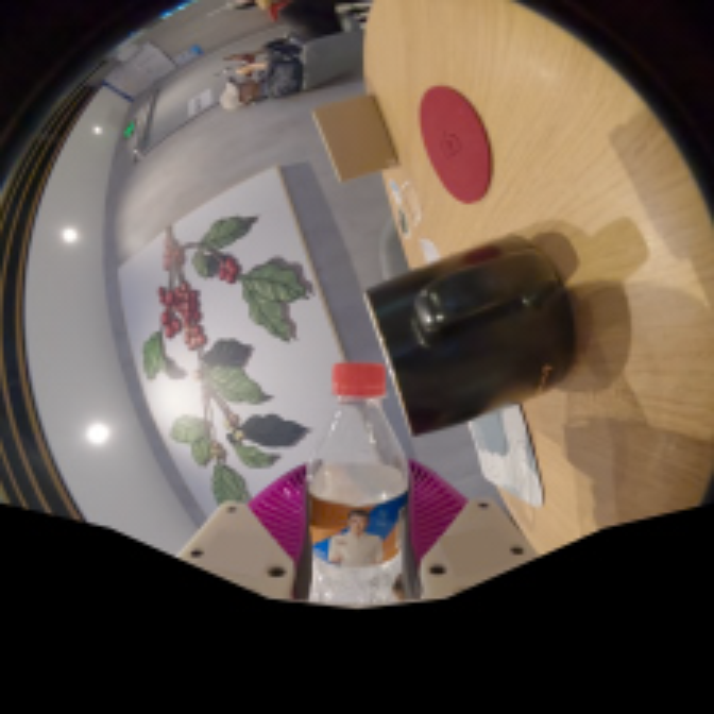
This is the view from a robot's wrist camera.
Q1. ok so the spot at (492, 476) and the spot at (256, 259), which one is further away from the camera in this shot
A1. spot at (256, 259)

Q2. I want to know how far the spot at (291, 215) is from the camera. (Unit: m)
A2. 1.19

Q3. Guess how far the spot at (320, 387) is from the lens. (Unit: m)
A3. 1.26

Q4. Under 3m from the camera, the spot at (192, 189)? Write 1 for yes and 0 for no.
A4. 1

